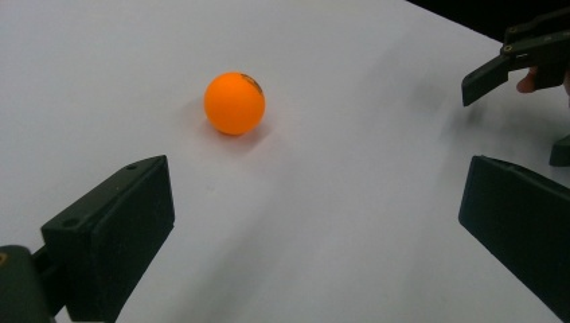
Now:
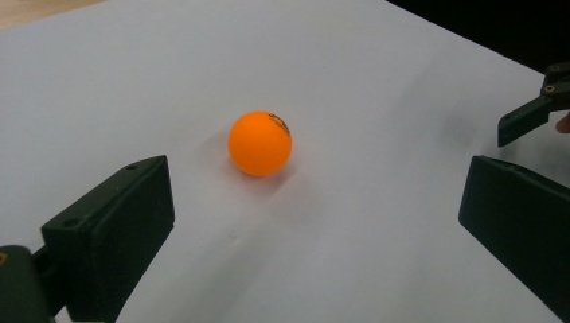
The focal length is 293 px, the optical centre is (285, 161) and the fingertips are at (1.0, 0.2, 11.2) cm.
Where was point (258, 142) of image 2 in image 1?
[231, 100]
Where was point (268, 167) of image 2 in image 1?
[243, 126]
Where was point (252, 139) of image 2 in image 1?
[225, 97]
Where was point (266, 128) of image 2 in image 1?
[240, 87]
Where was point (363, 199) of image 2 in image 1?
[336, 156]
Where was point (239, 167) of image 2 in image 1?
[216, 127]
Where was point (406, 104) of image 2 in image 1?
[379, 73]
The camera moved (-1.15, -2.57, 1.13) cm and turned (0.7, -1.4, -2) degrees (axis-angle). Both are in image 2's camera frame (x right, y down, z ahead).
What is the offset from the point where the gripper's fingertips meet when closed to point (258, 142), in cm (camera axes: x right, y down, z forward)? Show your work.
Match in image 1: (231, 100)
Lens distortion: small
With the camera's turn undone = (231, 100) rotated by (-0.7, 1.4, 2) degrees = (241, 102)
Disparity in y = 102 - 142 = -40 px
Pixels from centre = 102 - 161 = -59 px
Depth = (focal length * move down - pixels from centre * move ahead) / disparity = (293 * (-2.57) - (-59) * 1.13) / (-40) = (-753.01 - (-66.67)) / (-40) = -686.34 / (-40) = 17.2 cm
Right of the camera = (x - centre x) * depth / focal length = (258 - 285) * 17.2 / 293 = -1.6 cm
Down from the camera = (y - centre y) * depth / focal length = (142 - 161) * 17.2 / 293 = -1.1 cm
Offset = (right, down, depth) - fingertips = (-1.6, -1.1, 17.2) - (1.0, 0.2, 11.2) = (-2.6, -1.3, 6.0) cm
Between the fingers? no
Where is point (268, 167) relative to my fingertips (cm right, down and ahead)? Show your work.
Match in image 1: (243, 126)
Lens distortion: small
With the camera's turn undone = (243, 126) rotated by (-0.7, 1.4, 2) degrees = (252, 128)
Disparity in y = 128 - 167 = -39 px
Pixels from centre = 128 - 161 = -33 px
Depth = (focal length * move down - pixels from centre * move ahead) / disparity = (293 * (-2.57) - (-33) * 1.13) / (-39) = (-753.01 - (-37.29)) / (-39) = -715.72 / (-39) = 18.4 cm
Right of the camera = (x - centre x) * depth / focal length = (268 - 285) * 18.4 / 293 = -1.1 cm
Down from the camera = (y - centre y) * depth / focal length = (167 - 161) * 18.4 / 293 = 0.4 cm
Offset = (right, down, depth) - fingertips = (-1.1, 0.4, 18.4) - (1.0, 0.2, 11.2) = (-2.1, 0.2, 7.2) cm
Between the fingers? no
